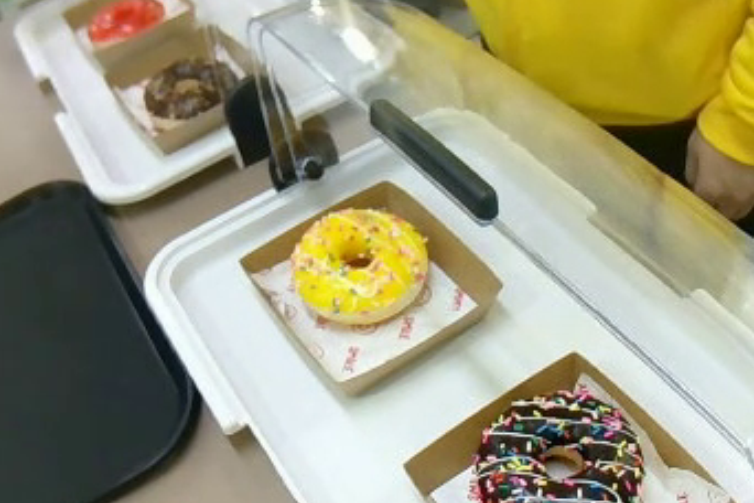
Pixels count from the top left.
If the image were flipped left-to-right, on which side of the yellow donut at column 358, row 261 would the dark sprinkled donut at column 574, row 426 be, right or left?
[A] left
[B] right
A
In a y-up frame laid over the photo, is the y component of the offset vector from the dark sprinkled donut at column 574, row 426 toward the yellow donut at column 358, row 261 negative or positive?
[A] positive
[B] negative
A
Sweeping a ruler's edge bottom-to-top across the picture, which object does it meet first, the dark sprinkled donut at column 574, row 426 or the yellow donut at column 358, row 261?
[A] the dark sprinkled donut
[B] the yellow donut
A
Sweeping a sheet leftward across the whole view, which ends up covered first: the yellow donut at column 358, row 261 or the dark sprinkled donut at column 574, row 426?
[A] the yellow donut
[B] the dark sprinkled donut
B
